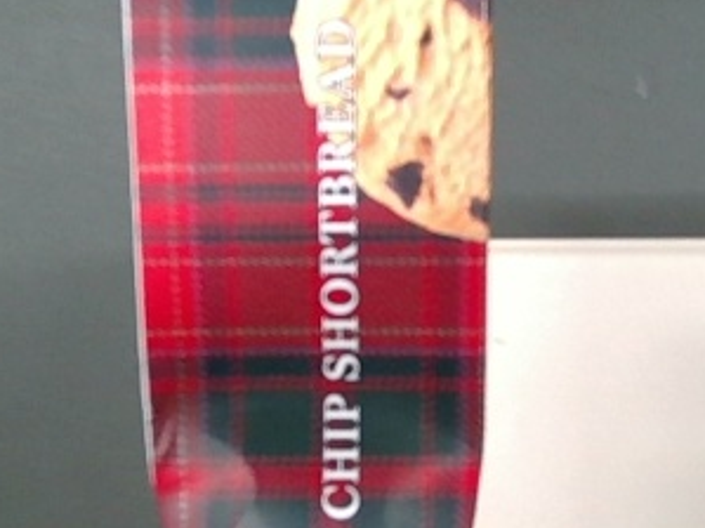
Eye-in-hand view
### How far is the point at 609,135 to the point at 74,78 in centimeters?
23.4cm

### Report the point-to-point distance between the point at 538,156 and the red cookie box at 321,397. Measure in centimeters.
31.4cm

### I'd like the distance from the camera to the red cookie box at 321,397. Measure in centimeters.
10.3cm

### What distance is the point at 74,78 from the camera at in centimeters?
41.4cm

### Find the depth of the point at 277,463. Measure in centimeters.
10.2cm

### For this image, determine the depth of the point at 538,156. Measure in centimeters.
39.9cm

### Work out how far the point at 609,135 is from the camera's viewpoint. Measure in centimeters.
39.4cm

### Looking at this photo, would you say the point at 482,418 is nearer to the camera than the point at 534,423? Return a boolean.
true

